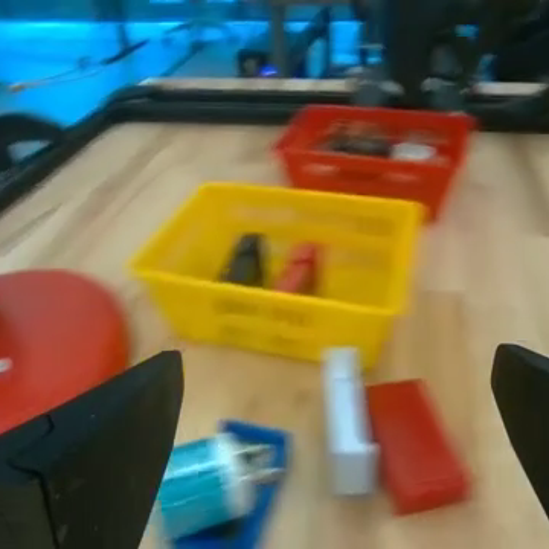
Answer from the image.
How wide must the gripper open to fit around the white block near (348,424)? The white block near (348,424): about 0.018 m.
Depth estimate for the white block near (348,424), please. It's about 0.216 m away.
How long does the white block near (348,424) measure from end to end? About 0.067 m, I think.
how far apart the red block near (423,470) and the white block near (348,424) Around 0.039 m.
